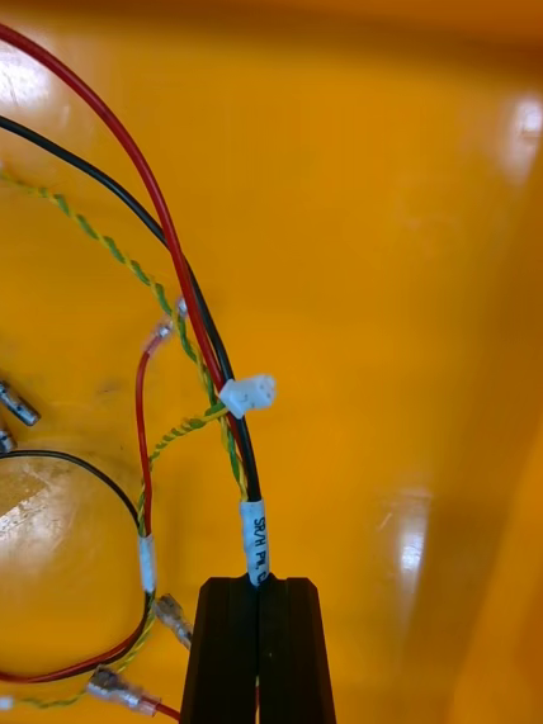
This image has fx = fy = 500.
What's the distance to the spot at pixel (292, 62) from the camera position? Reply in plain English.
Roughly 12.7 centimetres.
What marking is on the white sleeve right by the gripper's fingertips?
It has black printed lettering running along it, starting with what looks like "SR/H".
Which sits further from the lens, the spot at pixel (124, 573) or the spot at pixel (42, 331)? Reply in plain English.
I'd go with the spot at pixel (124, 573).
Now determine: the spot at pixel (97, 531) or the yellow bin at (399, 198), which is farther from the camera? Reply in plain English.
The spot at pixel (97, 531).
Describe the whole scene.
Several thin wires lie across a glossy yellow-orange surface, mostly on the left side of the view. Some have metal ends or pale sleeves, and a small white connector sits near the middle. Black gripper fingers reach in from the bottom edge, at a white label around a group of wires.
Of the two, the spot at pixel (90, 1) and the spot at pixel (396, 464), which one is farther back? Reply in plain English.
The spot at pixel (396, 464) lies farther out.
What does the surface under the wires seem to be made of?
It seems to be made of smooth, shiny plastic.
